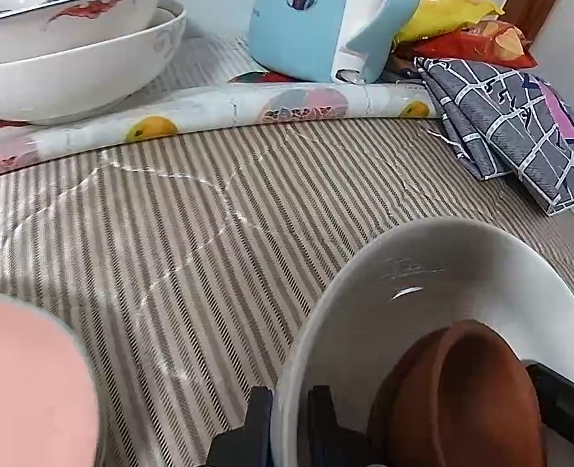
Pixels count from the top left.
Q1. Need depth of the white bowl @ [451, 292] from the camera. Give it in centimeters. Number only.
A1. 13.4

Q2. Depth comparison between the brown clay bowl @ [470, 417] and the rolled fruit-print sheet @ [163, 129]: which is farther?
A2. rolled fruit-print sheet

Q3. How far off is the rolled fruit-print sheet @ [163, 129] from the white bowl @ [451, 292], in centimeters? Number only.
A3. 22.6

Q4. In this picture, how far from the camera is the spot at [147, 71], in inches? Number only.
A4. 10.2

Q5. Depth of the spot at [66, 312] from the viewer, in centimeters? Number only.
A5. 18.8

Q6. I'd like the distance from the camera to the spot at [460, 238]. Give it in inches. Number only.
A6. 4.8

